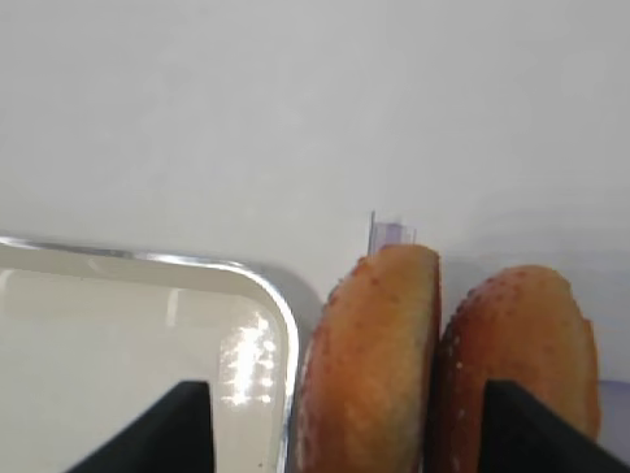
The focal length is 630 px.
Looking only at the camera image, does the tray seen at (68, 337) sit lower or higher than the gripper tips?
Higher.
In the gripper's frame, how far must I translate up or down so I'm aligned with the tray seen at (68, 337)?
Down by 3.7 centimeters.
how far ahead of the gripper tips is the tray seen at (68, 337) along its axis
11.6 centimeters.
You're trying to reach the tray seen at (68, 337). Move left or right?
Left.
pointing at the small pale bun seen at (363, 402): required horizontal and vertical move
Right by 0.3 centimeters / up by 0.4 centimeters.
